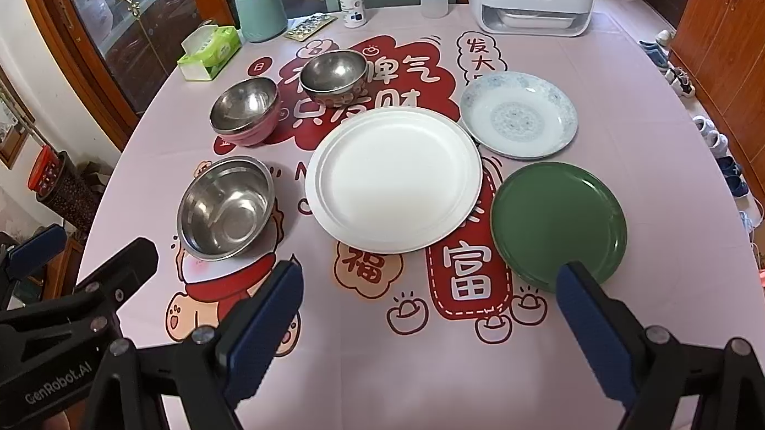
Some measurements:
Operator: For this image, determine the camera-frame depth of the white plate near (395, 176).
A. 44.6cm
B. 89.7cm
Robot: A
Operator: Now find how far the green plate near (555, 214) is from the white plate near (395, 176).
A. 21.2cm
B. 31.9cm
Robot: A
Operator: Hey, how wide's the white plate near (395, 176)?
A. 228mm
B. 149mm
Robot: A
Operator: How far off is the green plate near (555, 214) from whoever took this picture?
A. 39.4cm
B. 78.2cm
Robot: A
